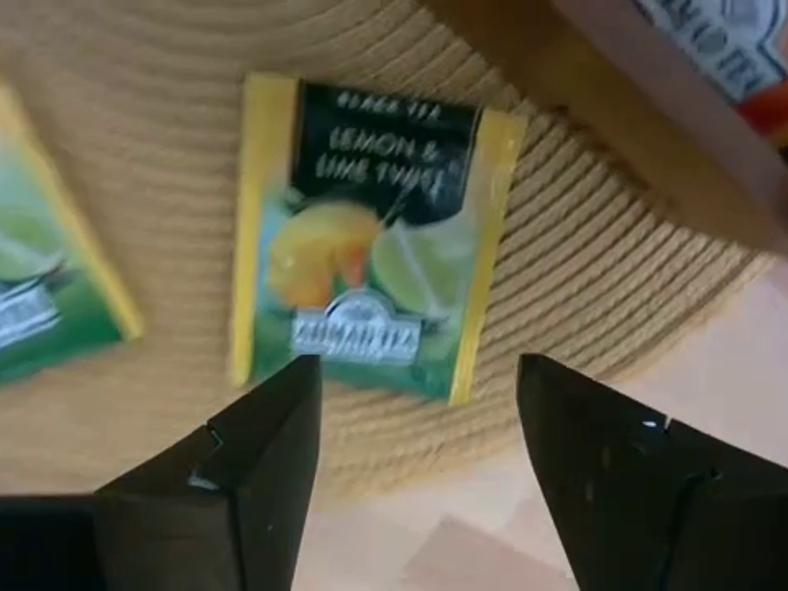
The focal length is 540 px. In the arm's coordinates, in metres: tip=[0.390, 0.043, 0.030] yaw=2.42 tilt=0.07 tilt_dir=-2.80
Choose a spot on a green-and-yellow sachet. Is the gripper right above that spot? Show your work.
Green-and-yellow sachet: pixel (370, 238)
Going straight down, the gripper lands at: (416, 326)
Offset right in the picture ≈ -0.012 m
Offset up in the picture ≈ 0.023 m
Picture right, in the arm's axes = (cos(yaw), sin(yaw)) = (cos(2.42), sin(2.42)) = (-0.751, 0.661)
Picture up, in the arm's axes = (-sin(yaw), cos(yaw)) = (-0.661, -0.751)
Move = offset right × picture right + offset up × picture up = -0.012 × (-0.751, 0.661) + 0.023 × (-0.661, -0.751) = (-0.006, -0.025) m
Goal = tip + move = (0.390, 0.043) + (-0.006, -0.025) = (0.384, 0.018) m
Distance to move = √((-0.006)² + (-0.025)²) = 0.026 m
Lined up (within 0.02 m)? 0.026 ≥ 0.02, so no
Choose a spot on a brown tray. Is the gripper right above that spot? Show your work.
Brown tray: pixel (645, 114)
Going straight down, the gripper lands at: (416, 326)
Offset right in the picture ≈ 0.039 m
Offset up in the picture ≈ 0.052 m
Picture right, in the arm's axes = (cos(yaw), sin(yaw)) = (cos(2.42), sin(2.42)) = (-0.751, 0.661)
Picture up, in the arm's axes = (-sin(yaw), cos(yaw)) = (-0.661, -0.751)
Move = offset right × picture right + offset up × picture up = 0.039 × (-0.751, 0.661) + 0.052 × (-0.661, -0.751) = (-0.064, -0.013) m
Goal = tip + move = (0.390, 0.043) + (-0.064, -0.013) = (0.326, 0.030) m
Distance to move = √((-0.064)² + (-0.013)²) = 0.065 m
Lined up (within 0.02 m)? 0.065 ≥ 0.02, so no
